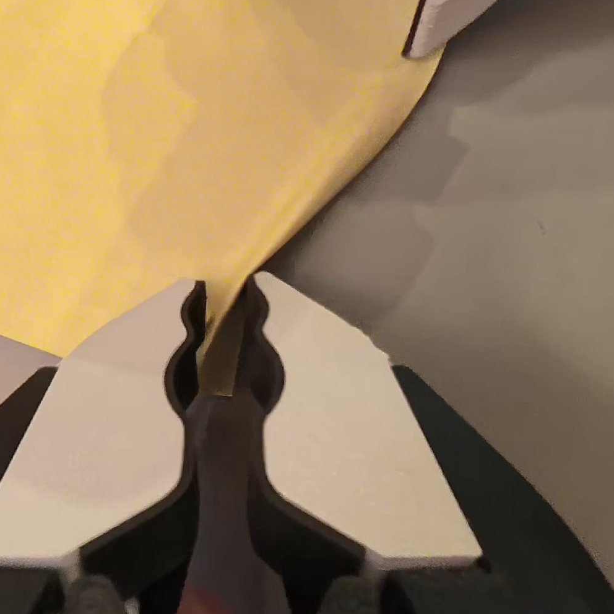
- Tell me which of the spot at (147, 447) and the spot at (464, 168) sits nearer to the lens.
- The spot at (147, 447)
- Estimate how far from the lens the spot at (122, 395) is. In cm, please.
- 8.2 cm
- Tell me the distance from the viewpoint to the spot at (207, 291). In cm, please.
- 14.4 cm
- How far into the scene is the spot at (576, 288), counting from the camera in cm?
- 15.7 cm
- Please report the distance between the lens and the spot at (547, 321). In cm, please.
- 15.6 cm
